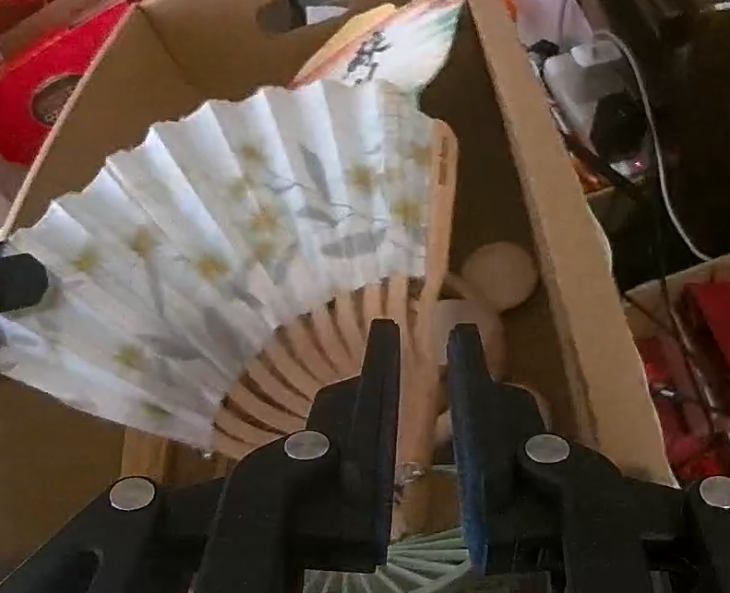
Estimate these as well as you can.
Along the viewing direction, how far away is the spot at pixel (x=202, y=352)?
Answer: 7.3 in.
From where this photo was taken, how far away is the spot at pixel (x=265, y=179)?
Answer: 7.5 in.
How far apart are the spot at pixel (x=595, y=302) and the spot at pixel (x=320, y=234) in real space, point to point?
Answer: 3.8 in.
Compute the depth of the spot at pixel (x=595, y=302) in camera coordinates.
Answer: 4.5 in.
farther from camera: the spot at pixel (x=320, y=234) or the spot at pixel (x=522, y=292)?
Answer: The spot at pixel (x=522, y=292).
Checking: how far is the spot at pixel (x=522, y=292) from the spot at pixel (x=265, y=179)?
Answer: 4.4 in.
